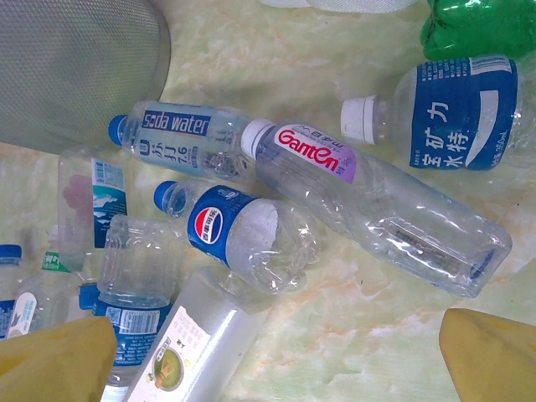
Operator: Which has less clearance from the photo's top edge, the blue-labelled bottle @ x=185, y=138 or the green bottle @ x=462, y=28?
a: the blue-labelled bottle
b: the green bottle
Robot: b
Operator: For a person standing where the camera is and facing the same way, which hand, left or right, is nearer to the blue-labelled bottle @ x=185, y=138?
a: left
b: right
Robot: a
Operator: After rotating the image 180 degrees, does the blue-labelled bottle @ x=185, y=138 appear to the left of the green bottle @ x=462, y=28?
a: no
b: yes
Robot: a
